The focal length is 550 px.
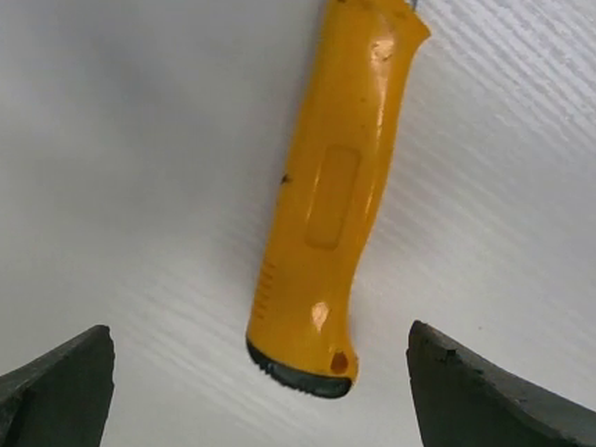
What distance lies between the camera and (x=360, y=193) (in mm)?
157

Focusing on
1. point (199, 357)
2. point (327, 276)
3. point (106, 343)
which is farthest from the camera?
point (199, 357)

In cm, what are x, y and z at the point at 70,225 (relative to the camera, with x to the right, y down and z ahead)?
(-7.8, 0.1, 18.3)

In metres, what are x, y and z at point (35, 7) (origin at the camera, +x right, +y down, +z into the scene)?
(-0.077, -0.063, 0.160)

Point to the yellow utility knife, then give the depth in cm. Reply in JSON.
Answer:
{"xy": [331, 189], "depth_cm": 15.9}

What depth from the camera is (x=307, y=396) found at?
0.204m

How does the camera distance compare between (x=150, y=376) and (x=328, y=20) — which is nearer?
(x=328, y=20)

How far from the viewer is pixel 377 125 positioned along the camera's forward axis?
0.501 feet

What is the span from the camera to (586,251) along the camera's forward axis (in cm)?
18.0

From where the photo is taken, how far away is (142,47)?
0.533 ft

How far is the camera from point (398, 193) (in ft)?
0.573

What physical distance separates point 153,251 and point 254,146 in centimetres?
5.1

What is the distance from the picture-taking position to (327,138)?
155mm

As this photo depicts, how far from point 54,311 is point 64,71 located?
0.086m

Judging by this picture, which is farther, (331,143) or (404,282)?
(404,282)

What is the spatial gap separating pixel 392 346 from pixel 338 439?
1.88 inches

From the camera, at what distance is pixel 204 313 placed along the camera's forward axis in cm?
19.3

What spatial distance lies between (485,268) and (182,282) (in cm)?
10.3
